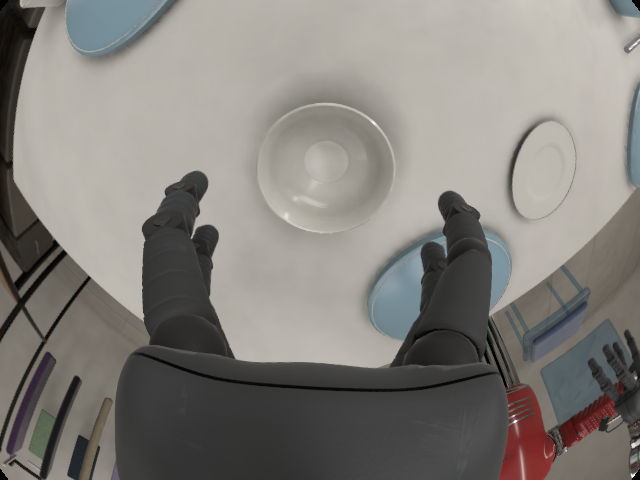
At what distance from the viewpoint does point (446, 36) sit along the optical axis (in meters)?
0.14

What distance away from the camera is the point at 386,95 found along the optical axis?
189 mm

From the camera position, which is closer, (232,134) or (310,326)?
(232,134)

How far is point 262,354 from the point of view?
46.8 centimetres

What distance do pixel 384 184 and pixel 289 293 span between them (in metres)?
0.22

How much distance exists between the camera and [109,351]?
1900 mm

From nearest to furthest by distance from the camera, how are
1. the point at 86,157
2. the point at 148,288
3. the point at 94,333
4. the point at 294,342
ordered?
the point at 148,288 → the point at 86,157 → the point at 294,342 → the point at 94,333

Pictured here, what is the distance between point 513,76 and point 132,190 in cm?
49.4

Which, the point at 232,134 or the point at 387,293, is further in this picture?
the point at 387,293

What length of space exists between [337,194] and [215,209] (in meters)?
0.15

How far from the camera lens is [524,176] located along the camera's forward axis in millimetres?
211

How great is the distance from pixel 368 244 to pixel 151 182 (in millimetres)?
291

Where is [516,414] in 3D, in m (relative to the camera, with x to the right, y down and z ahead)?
(0.520, 0.461, 0.346)

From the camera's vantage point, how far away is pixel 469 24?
0.13 metres

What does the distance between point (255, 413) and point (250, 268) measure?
0.31 meters

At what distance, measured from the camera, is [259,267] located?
12.50 inches

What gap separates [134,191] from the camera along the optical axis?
0.25 metres

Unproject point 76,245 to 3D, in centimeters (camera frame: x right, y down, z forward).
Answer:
(-52.9, 1.2, 32.0)

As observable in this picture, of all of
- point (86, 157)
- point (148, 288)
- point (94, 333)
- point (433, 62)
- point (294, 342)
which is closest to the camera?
point (148, 288)

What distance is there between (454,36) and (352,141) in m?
0.16

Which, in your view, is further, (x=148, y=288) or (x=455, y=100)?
(x=455, y=100)

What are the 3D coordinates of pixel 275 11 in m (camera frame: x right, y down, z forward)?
(-0.041, -0.210, 0.143)

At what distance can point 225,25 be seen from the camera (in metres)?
0.15
